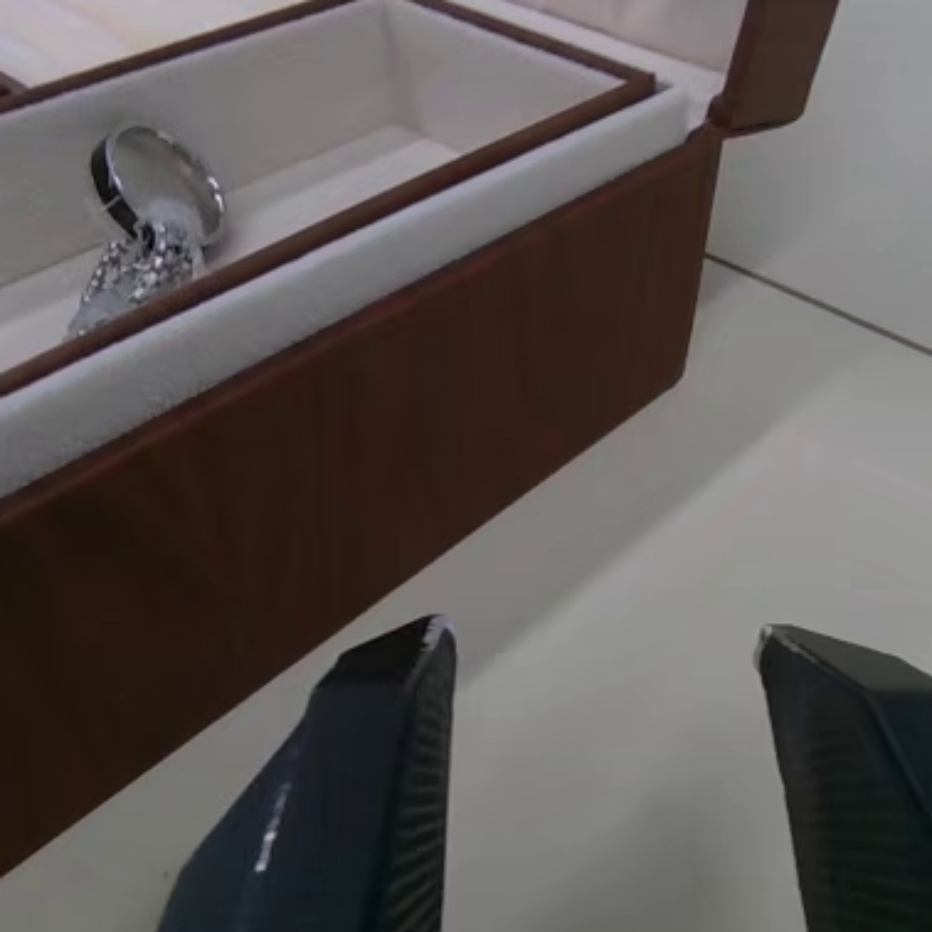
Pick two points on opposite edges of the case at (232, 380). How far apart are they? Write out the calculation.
True span ≈ 9.2 cm
Edge pixels: (23, 92), (385, 591)
Apparent span = √((385 − 23)² + (591 − 92)²) = 616 px
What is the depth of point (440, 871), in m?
0.08
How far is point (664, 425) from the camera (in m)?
0.18
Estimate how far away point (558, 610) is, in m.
0.15
